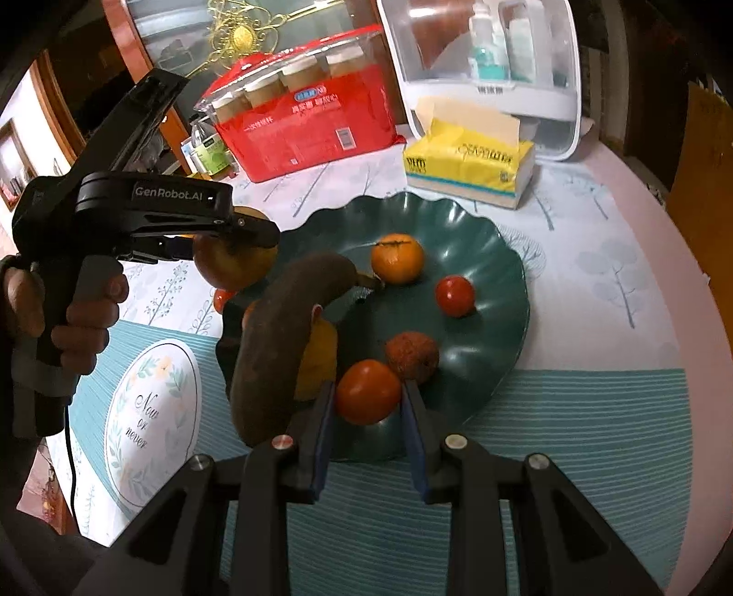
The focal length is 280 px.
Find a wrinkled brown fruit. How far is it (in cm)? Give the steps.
Location: (412, 355)
Endpoints: (385, 350), (438, 362)
Size in the image = √((438 − 385)² + (362 − 350)²) = 54 px
Actual size ≈ 3.2 cm
Distance from the camera = focal length × actual size / size in the image = 280 × 3.2 / 54 = 16.6 cm
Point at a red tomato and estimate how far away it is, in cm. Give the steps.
Location: (455, 296)
Endpoints: (454, 274), (455, 318)
Size in the image = √((455 − 454)² + (318 − 274)²) = 44 px
Actual size ≈ 2.9 cm
Distance from the camera = focal length × actual size / size in the image = 280 × 2.9 / 44 = 18.5 cm
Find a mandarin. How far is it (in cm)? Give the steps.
Location: (396, 257)
Endpoints: (370, 259), (424, 259)
Size in the image = 424 − 370 = 54 px
Actual size ≈ 4.0 cm
Distance from the camera = focal length × actual size / size in the image = 280 × 4.0 / 54 = 20.7 cm
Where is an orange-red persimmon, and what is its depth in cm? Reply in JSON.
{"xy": [369, 390], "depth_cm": 11.1}
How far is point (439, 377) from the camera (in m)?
0.166
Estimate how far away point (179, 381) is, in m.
0.232
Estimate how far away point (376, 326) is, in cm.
20.2
